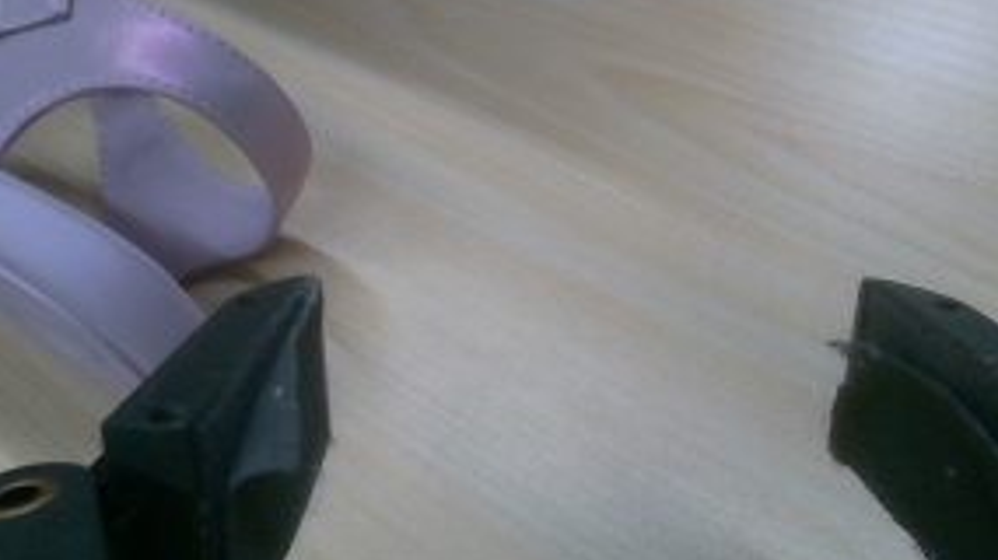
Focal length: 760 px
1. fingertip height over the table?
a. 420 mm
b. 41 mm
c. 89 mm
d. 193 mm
b
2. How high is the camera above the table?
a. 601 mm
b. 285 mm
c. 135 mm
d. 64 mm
c
